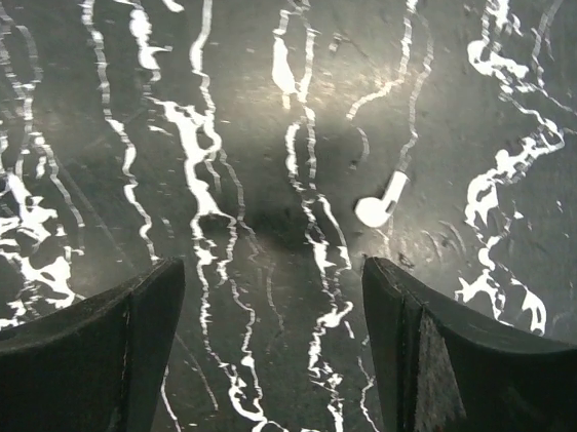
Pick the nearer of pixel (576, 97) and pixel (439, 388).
pixel (439, 388)
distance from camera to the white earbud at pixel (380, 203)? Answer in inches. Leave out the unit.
8.5
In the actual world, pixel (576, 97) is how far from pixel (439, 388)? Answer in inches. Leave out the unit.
7.7
